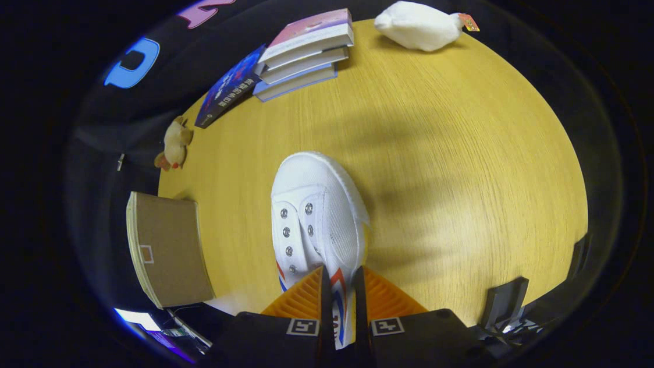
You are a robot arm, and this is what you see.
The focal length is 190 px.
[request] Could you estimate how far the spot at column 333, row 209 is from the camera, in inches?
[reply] Somewhere near 5.0 in.
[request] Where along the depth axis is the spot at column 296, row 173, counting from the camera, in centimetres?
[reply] Maybe 15.0 cm.
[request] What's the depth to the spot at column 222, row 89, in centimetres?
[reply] Approximately 36.0 cm.
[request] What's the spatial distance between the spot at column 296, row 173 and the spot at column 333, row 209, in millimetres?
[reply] That's roughly 46 mm.
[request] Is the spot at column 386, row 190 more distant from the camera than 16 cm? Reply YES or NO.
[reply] YES
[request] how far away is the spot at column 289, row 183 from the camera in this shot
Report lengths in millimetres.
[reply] Its depth is about 152 mm.
